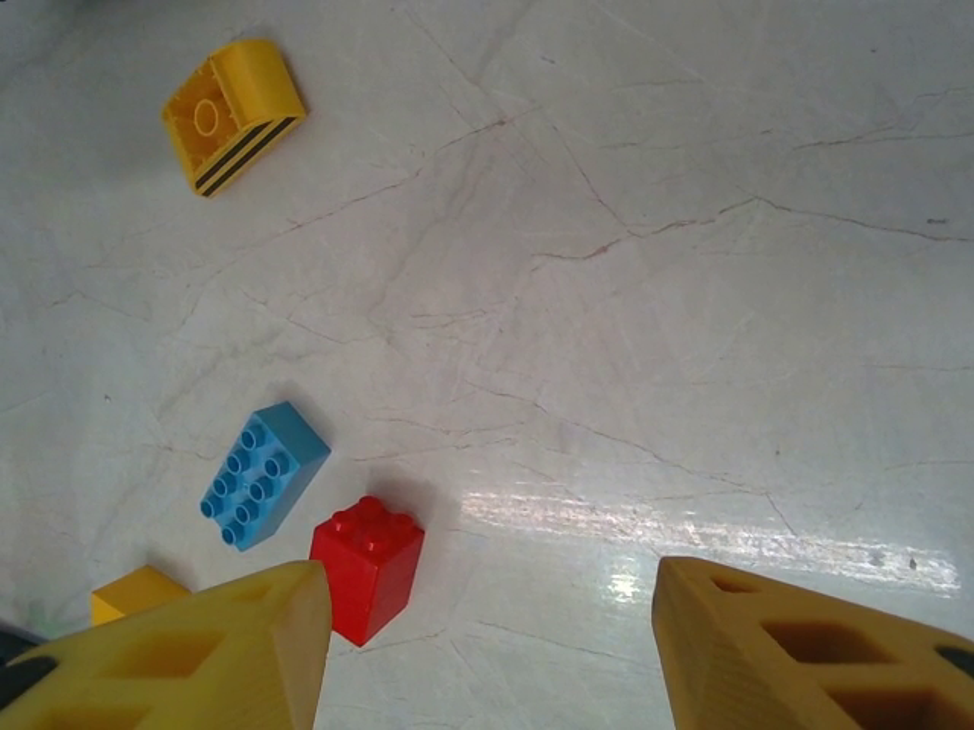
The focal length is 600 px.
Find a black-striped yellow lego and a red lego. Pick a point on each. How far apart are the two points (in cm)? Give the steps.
Black-striped yellow lego: at (233, 114), depth ≈ 21.8 cm
Red lego: at (367, 566), depth ≈ 21.6 cm
Offset in the image plane ≈ 17.2 cm
Depth offset = 21.8 - 21.6 = 0.2 cm
Straight-line distance = sqrt(offset in the image plane^2 + depth offset^2) = sqrt(17.2^2 + 0.2^2) = 17.2 cm
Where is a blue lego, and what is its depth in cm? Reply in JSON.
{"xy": [261, 472], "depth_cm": 25.3}
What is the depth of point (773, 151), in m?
0.162
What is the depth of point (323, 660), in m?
0.092
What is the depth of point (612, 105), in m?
0.179
